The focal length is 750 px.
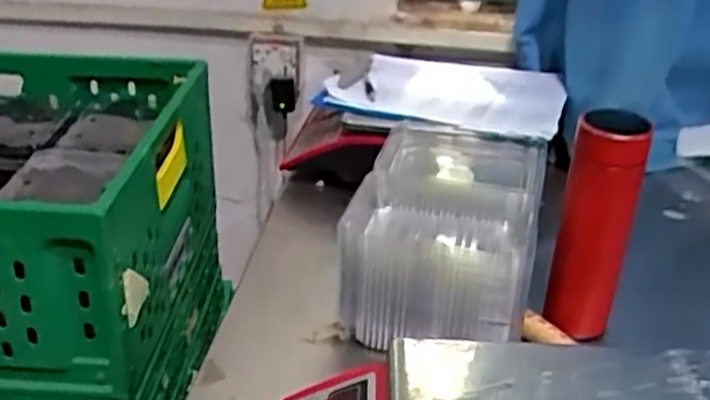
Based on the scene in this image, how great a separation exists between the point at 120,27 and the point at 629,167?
0.908 meters

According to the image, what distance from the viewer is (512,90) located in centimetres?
108.8

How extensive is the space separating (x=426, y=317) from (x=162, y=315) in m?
0.275

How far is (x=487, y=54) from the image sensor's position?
1.181 m

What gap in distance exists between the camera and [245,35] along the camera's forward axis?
1.158 metres

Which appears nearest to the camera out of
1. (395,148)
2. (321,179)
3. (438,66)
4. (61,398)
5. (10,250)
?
(10,250)

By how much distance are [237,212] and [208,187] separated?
1.384ft

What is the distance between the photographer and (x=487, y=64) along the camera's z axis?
1.194 metres

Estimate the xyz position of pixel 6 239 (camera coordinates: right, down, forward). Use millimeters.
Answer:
(-277, 31, 593)

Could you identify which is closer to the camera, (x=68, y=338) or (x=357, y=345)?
(x=68, y=338)

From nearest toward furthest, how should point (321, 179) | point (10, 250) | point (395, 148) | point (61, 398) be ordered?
point (10, 250) < point (61, 398) < point (395, 148) < point (321, 179)

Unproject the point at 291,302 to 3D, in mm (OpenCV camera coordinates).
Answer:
(-68, 110, 796)

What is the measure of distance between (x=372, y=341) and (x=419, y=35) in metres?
0.636

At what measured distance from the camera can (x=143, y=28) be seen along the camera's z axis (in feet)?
4.101

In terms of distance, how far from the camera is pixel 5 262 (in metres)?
0.602

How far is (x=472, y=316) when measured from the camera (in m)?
0.664

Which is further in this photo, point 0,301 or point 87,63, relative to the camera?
point 87,63

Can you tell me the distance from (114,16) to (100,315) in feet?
2.562

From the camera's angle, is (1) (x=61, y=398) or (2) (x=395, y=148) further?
(2) (x=395, y=148)

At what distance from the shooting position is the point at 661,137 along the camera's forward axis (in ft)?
3.721

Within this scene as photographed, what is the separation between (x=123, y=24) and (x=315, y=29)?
32.7 centimetres

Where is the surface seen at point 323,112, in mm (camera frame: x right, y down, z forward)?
(-46, -129, 1092)

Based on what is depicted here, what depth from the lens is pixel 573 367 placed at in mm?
514
